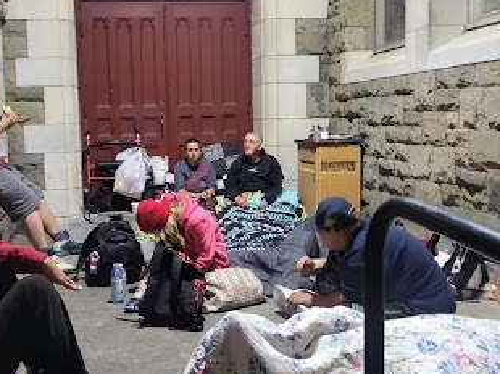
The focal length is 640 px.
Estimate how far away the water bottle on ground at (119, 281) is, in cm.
431.2
